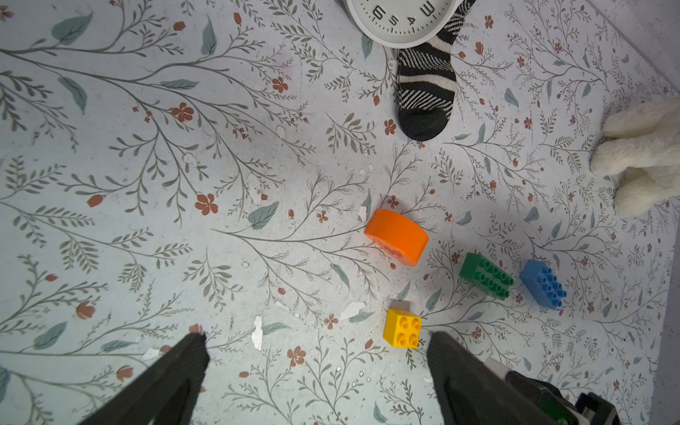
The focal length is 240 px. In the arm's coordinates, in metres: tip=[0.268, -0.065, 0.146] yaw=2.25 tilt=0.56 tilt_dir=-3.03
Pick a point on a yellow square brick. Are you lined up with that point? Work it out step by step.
Yellow square brick: at (402, 323)
Going straight down, the gripper lands at: (276, 265)
Gap right in the image ≈ 0.128 m
Gap up in the image ≈ -0.062 m
Image right, in the arm's axes = (cos(yaw), sin(yaw)) = (cos(2.25), sin(2.25)) = (-0.628, 0.778)
Image up, in the arm's axes = (-sin(yaw), cos(yaw)) = (-0.778, -0.628)
Move = gap right × image right + gap up × image up = 0.128 × (-0.628, 0.778) + (-0.062) × (-0.778, -0.628) = (-0.032, 0.139) m
Goal = tip + move = (0.268, -0.065) + (-0.032, 0.139) = (0.236, 0.074) m
Length of the move = √((-0.032)² + 0.139²) = 0.143 m
Lined up (within 0.02 m)? 0.143 ≥ 0.02, so no
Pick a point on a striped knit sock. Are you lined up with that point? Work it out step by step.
Striped knit sock: at (428, 86)
Going straight down, the gripper lands at: (276, 265)
Gap right in the image ≈ 0.167 m
Gap up in the image ≈ 0.181 m
Image right, in the arm's axes = (cos(yaw), sin(yaw)) = (cos(2.25), sin(2.25)) = (-0.628, 0.778)
Image up, in the arm's axes = (-sin(yaw), cos(yaw)) = (-0.778, -0.628)
Move = gap right × image right + gap up × image up = 0.167 × (-0.628, 0.778) + 0.181 × (-0.778, -0.628) = (-0.246, 0.016) m
Goal = tip + move = (0.268, -0.065) + (-0.246, 0.016) = (0.022, -0.049) m
Length of the move = √((-0.246)² + 0.016²) = 0.247 m
Lined up (within 0.02 m)? 0.247 ≥ 0.02, so no
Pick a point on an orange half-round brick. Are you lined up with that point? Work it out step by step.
Orange half-round brick: at (402, 238)
Going straight down, the gripper lands at: (276, 265)
Gap right in the image ≈ 0.117 m
Gap up in the image ≈ 0.025 m
Image right, in the arm's axes = (cos(yaw), sin(yaw)) = (cos(2.25), sin(2.25)) = (-0.628, 0.778)
Image up, in the arm's axes = (-sin(yaw), cos(yaw)) = (-0.778, -0.628)
Move = gap right × image right + gap up × image up = 0.117 × (-0.628, 0.778) + 0.025 × (-0.778, -0.628) = (-0.093, 0.075) m
Goal = tip + move = (0.268, -0.065) + (-0.093, 0.075) = (0.175, 0.010) m
Length of the move = √((-0.093)² + 0.075²) = 0.119 m
Lined up (within 0.02 m)? 0.119 ≥ 0.02, so no
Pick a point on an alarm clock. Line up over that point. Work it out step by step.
Alarm clock: at (400, 24)
Going straight down, the gripper lands at: (276, 265)
Gap right in the image ≈ 0.115 m
Gap up in the image ≈ 0.221 m
Image right, in the arm's axes = (cos(yaw), sin(yaw)) = (cos(2.25), sin(2.25)) = (-0.628, 0.778)
Image up, in the arm's axes = (-sin(yaw), cos(yaw)) = (-0.778, -0.628)
Move = gap right × image right + gap up × image up = 0.115 × (-0.628, 0.778) + 0.221 × (-0.778, -0.628) = (-0.244, -0.049) m
Goal = tip + move = (0.268, -0.065) + (-0.244, -0.049) = (0.024, -0.114) m
Length of the move = √((-0.244)² + (-0.049)²) = 0.249 m
Lined up to begin with (within 0.02 m)? 0.249 ≥ 0.02, so no
